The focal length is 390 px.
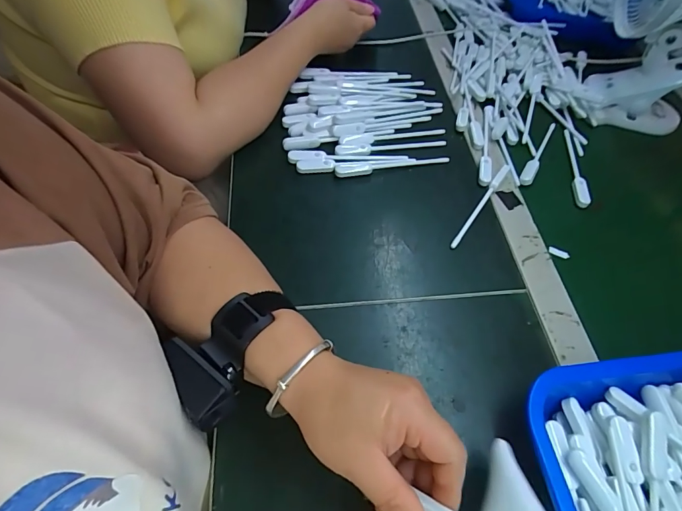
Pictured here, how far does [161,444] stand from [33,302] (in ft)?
0.35

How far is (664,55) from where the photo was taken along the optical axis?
506mm

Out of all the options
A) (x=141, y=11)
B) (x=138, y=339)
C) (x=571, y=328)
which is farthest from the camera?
(x=141, y=11)

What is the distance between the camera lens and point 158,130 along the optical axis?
0.43 metres

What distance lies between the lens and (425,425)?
21.7 centimetres

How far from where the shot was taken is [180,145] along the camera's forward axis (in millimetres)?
442

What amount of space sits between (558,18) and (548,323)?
1.817 ft

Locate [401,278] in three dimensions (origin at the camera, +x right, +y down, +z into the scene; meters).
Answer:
(0.061, 0.023, 0.385)

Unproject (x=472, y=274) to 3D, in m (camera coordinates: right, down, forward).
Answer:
(0.135, 0.020, 0.392)

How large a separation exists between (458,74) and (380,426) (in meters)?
0.53

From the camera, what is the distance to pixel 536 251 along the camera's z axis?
0.41 m

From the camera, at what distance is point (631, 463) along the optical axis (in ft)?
0.89

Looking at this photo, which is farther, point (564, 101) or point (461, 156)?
point (564, 101)

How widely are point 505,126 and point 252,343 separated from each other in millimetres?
438

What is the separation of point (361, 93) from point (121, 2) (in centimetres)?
28.0

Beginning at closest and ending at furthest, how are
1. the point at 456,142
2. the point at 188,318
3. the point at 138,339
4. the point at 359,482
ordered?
the point at 359,482 → the point at 138,339 → the point at 188,318 → the point at 456,142

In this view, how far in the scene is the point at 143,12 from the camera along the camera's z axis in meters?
0.42

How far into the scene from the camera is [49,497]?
18.2 centimetres

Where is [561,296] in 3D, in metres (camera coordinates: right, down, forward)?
(0.219, 0.041, 0.380)

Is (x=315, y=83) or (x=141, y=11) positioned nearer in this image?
(x=141, y=11)

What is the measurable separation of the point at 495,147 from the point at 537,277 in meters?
0.19

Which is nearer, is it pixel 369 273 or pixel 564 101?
pixel 369 273

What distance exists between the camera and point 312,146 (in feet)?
1.53
